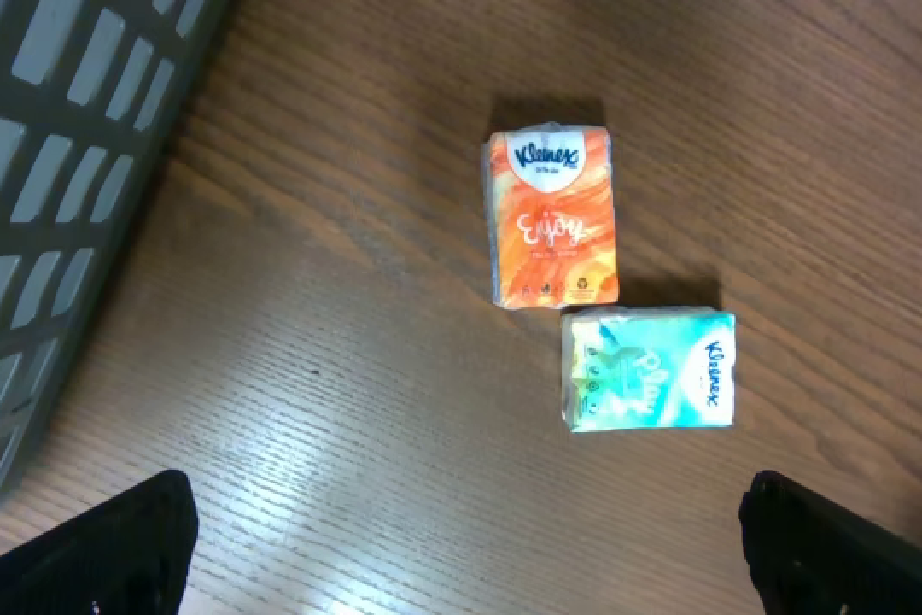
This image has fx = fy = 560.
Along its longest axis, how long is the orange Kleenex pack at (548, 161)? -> About 7.6 cm.
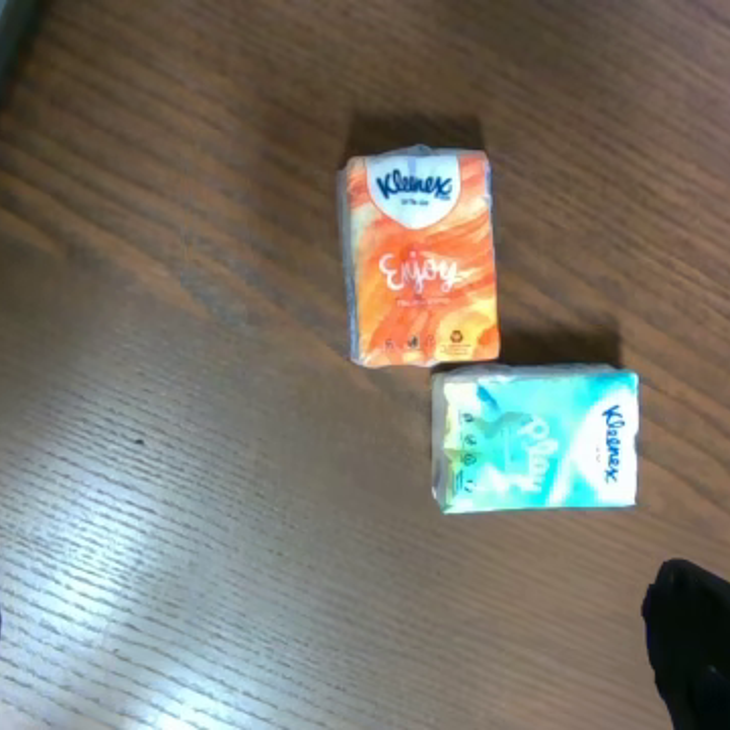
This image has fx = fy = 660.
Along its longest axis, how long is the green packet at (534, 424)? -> About 7.3 cm.
